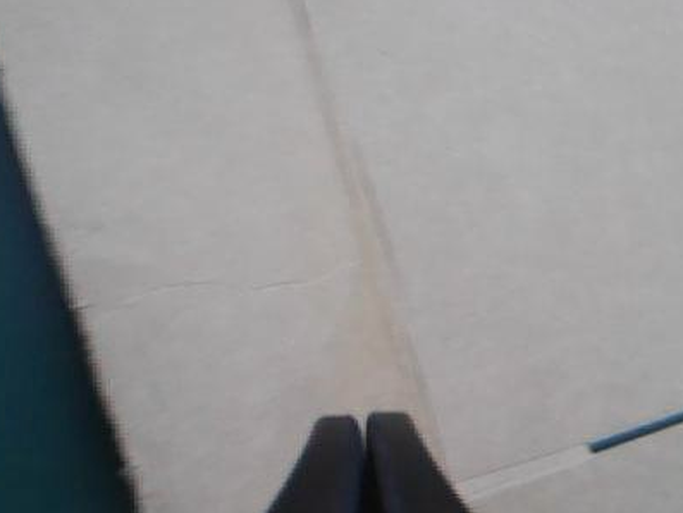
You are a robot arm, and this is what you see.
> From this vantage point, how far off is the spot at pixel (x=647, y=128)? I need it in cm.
~31.7 centimeters
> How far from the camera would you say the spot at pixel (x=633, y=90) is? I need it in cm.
~31.6 centimeters
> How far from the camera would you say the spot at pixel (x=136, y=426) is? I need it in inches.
~10.3 inches
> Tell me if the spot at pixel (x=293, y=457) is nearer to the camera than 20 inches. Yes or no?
yes
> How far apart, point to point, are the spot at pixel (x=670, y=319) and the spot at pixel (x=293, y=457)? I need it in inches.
~5.8 inches
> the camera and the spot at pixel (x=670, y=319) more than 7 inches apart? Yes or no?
yes
